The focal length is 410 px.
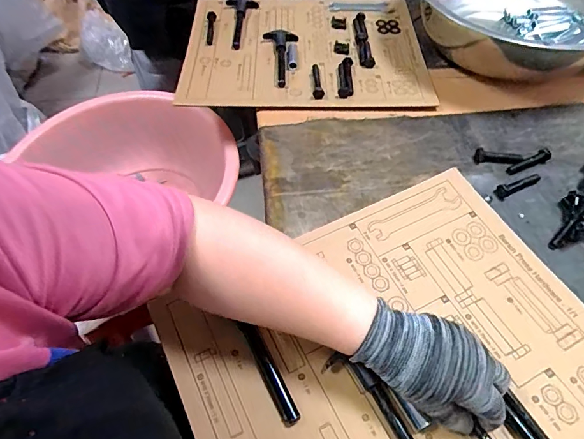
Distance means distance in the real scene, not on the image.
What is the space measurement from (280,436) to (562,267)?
359mm

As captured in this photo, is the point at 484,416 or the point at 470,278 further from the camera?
the point at 470,278

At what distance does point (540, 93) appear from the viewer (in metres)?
0.610

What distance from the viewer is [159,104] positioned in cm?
71.0

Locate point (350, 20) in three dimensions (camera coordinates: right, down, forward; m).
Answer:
(0.104, -0.353, 0.721)

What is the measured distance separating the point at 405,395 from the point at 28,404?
24.8cm

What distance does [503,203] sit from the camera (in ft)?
1.648

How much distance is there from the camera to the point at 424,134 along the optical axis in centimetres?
56.4

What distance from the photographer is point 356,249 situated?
43.3cm

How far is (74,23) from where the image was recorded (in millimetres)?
1786

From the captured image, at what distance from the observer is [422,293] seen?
412 mm

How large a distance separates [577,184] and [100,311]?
561 mm

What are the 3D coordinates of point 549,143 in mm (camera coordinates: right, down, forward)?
(356, -105, 563)

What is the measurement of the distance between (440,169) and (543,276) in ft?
0.570

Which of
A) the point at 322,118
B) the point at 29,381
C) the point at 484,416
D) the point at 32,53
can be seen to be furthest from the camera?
the point at 32,53

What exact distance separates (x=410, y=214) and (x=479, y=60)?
315mm

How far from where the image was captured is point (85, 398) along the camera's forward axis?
21.9cm

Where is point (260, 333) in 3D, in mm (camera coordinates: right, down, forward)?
(-29, 104, 371)

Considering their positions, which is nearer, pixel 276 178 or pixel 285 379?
pixel 285 379

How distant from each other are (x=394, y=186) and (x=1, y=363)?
0.436 m

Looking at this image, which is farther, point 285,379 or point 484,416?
point 285,379

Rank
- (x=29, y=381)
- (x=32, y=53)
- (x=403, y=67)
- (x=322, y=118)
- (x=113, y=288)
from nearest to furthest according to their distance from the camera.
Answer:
(x=29, y=381), (x=113, y=288), (x=322, y=118), (x=403, y=67), (x=32, y=53)

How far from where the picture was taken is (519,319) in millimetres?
400
